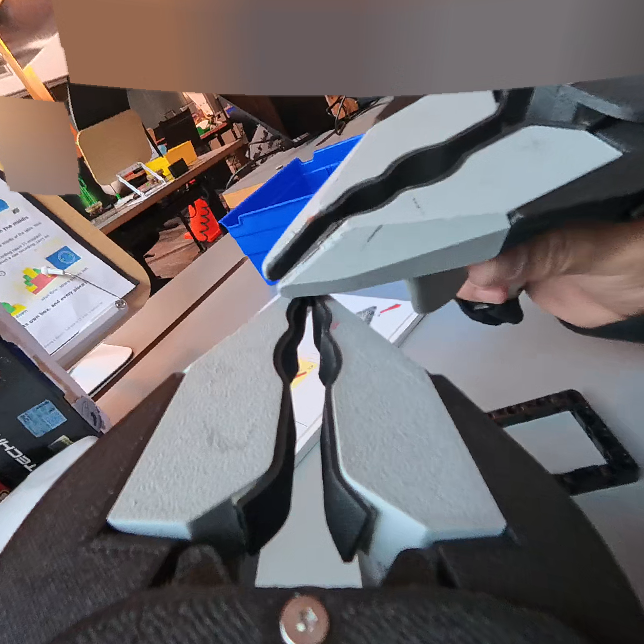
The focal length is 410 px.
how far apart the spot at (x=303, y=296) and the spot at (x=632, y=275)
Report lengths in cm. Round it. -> 14
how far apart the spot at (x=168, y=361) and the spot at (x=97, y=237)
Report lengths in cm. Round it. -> 20
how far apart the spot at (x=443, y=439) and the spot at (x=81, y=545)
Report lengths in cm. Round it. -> 6
